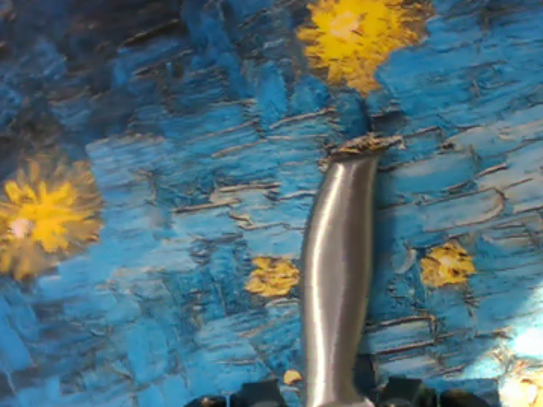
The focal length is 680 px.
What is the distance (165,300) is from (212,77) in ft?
0.346

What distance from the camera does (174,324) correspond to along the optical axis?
32.7 cm

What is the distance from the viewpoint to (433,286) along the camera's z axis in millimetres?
308

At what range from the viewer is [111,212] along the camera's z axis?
32.7 centimetres

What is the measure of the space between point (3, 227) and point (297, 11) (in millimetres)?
169

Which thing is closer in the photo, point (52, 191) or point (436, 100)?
point (436, 100)

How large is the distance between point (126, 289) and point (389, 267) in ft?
0.404

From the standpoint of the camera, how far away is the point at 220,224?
1.050 feet

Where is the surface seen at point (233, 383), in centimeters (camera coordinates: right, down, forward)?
(-1.7, 8.4, 32.5)

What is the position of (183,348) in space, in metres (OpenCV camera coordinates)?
(-0.041, 0.068, 0.327)

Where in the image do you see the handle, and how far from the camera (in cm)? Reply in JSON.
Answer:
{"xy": [339, 268], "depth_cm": 29.6}

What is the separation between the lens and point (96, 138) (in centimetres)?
32.5

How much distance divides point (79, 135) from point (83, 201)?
31 millimetres

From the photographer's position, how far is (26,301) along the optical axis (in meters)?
0.336

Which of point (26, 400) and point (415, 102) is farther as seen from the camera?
point (26, 400)

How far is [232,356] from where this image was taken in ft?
1.063

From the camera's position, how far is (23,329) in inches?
13.30

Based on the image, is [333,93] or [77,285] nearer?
[333,93]
